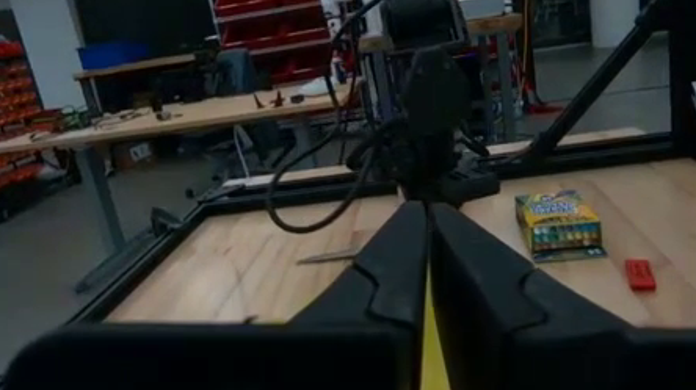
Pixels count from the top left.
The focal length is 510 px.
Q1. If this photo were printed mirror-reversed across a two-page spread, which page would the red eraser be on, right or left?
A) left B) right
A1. A) left

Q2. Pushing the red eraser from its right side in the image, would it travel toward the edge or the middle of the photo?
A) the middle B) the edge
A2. A) the middle

